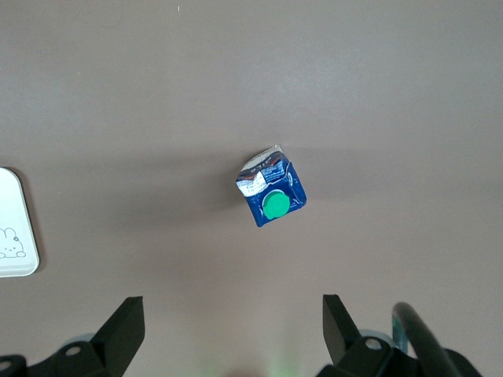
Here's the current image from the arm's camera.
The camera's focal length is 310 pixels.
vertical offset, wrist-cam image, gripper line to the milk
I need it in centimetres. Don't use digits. up: three centimetres
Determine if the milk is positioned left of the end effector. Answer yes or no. no
